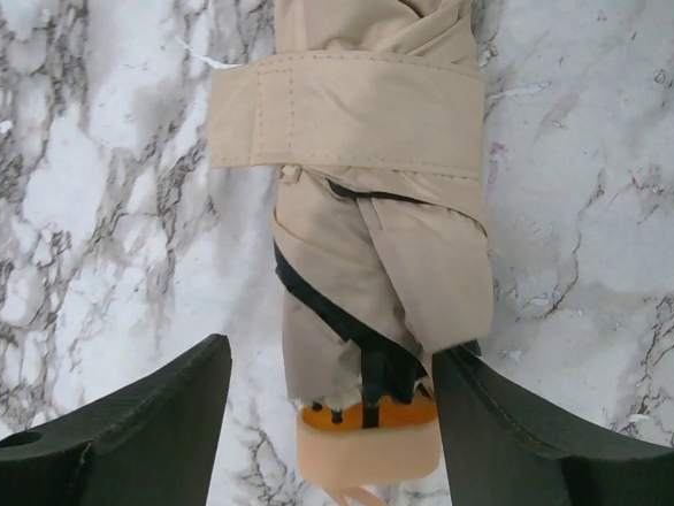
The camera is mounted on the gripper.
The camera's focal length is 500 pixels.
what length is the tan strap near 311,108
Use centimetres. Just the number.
8
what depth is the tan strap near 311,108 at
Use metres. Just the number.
0.13
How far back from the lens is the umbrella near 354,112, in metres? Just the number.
0.13
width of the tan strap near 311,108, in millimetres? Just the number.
29
